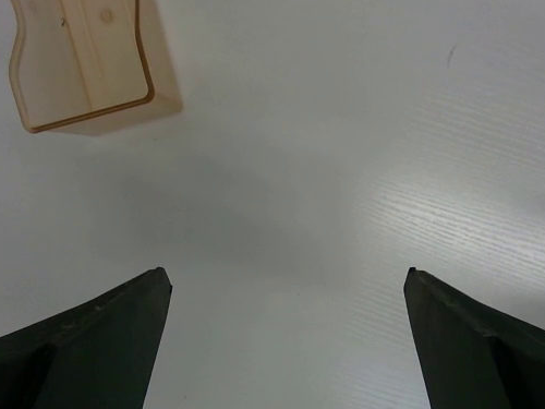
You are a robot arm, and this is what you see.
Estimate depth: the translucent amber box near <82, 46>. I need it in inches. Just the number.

12.4

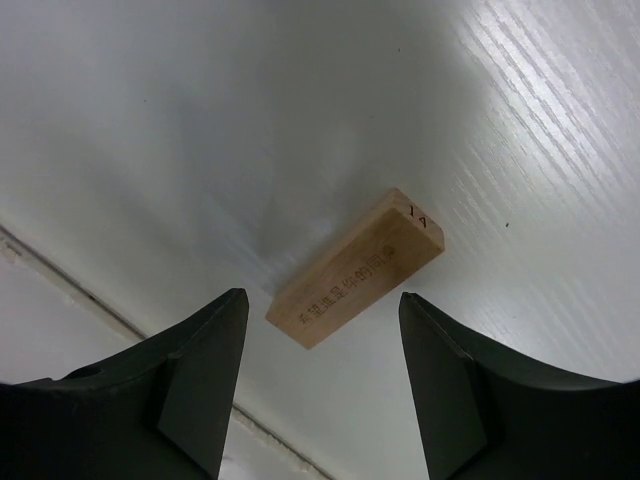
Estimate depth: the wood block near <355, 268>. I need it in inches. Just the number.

5.6

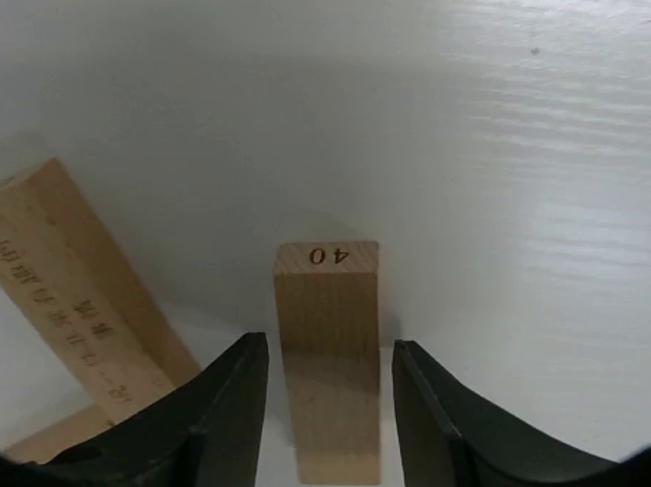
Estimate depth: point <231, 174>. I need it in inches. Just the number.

5.3

